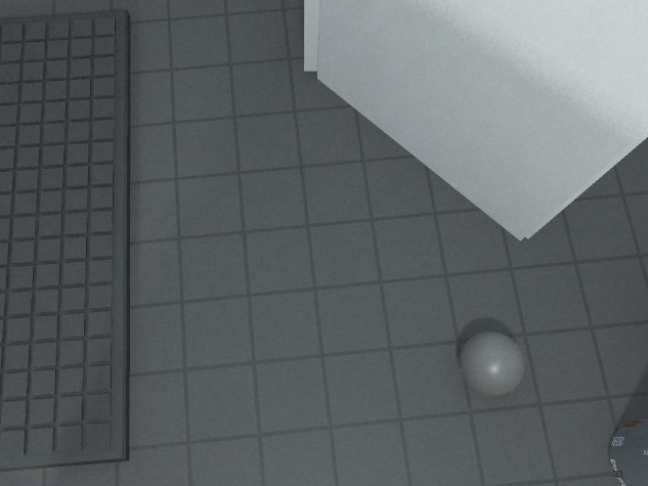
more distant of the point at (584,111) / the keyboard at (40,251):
the keyboard at (40,251)
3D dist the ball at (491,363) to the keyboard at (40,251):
0.327 m
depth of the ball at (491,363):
0.429 m
